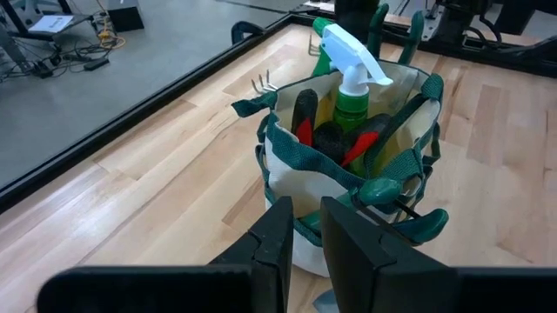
Gripper-frame vertical error to the green spray bottle at (x=350, y=91) in mm?
You need 29 mm up.
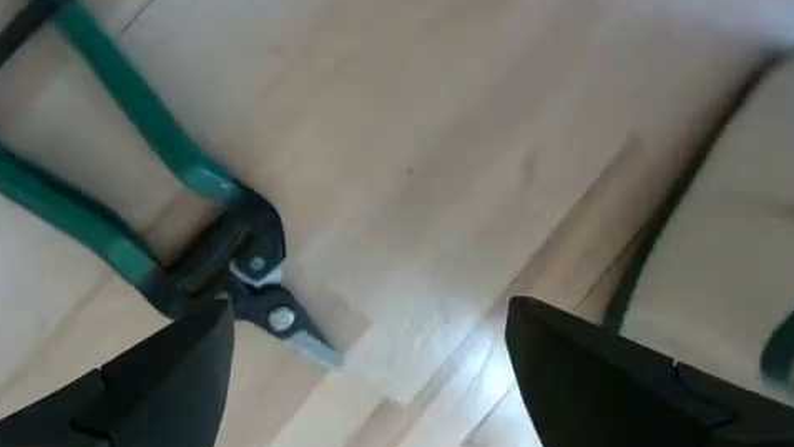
Gripper-frame vertical error to the green-handled pruner at (x=80, y=221) in mm?
You need 9 mm up.
